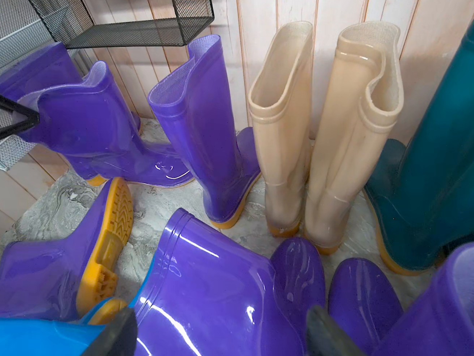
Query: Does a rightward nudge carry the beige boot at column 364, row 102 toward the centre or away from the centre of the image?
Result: away from the centre
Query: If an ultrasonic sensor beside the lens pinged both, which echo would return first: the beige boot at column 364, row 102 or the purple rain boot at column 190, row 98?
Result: the beige boot
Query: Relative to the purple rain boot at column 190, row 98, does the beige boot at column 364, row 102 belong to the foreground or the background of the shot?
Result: the foreground
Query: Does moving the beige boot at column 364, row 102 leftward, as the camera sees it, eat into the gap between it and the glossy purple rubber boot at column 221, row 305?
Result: yes
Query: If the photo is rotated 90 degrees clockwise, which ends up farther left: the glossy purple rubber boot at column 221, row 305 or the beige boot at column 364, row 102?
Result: the glossy purple rubber boot
